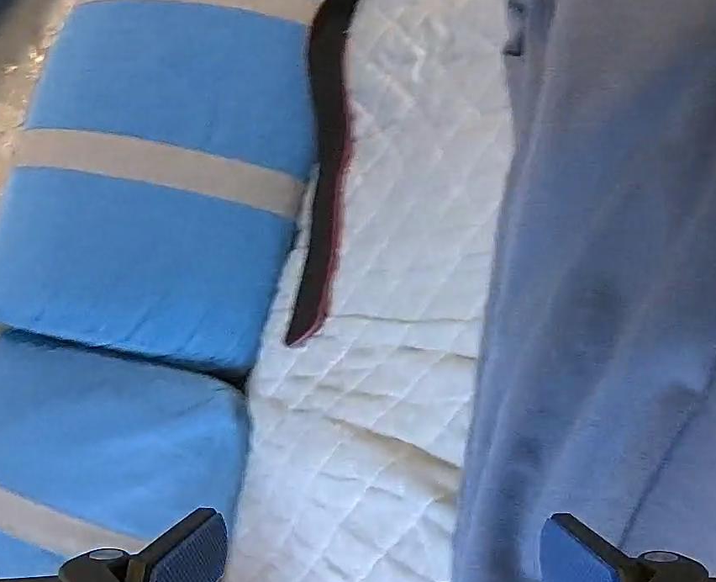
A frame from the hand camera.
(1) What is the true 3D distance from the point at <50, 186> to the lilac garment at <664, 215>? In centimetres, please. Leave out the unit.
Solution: 59.2
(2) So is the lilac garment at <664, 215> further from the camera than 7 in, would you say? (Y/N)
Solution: Y.
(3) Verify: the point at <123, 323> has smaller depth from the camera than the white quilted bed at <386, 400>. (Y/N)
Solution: N.
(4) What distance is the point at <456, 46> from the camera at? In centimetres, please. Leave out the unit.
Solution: 48.5
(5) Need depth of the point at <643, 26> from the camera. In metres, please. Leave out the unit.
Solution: 0.278
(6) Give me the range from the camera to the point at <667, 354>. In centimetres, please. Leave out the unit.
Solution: 22.0
